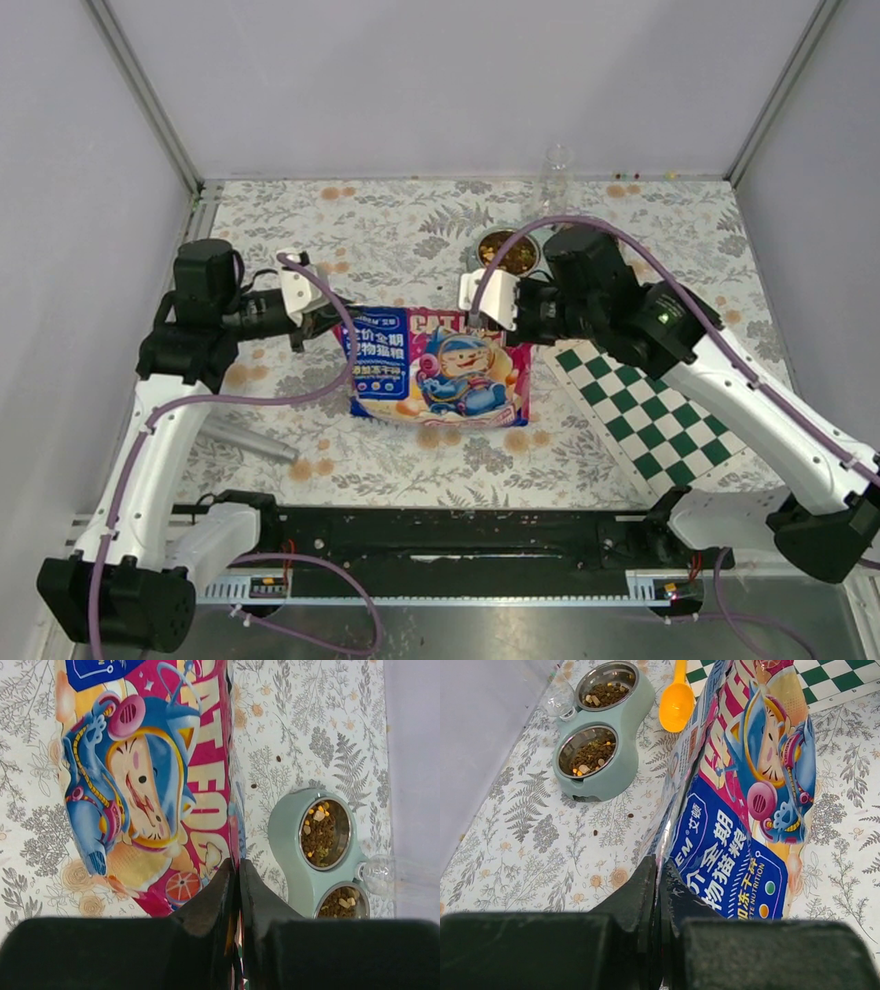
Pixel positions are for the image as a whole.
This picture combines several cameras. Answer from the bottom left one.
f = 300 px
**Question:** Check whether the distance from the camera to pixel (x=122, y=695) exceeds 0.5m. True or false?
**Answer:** false

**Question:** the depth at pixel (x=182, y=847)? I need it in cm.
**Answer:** 17.8cm

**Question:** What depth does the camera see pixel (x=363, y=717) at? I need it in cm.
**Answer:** 57.0cm

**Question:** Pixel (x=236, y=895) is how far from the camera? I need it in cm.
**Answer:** 10.5cm

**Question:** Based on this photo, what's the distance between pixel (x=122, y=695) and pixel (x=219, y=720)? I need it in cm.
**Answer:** 8.9cm

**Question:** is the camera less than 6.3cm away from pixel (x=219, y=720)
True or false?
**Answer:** false

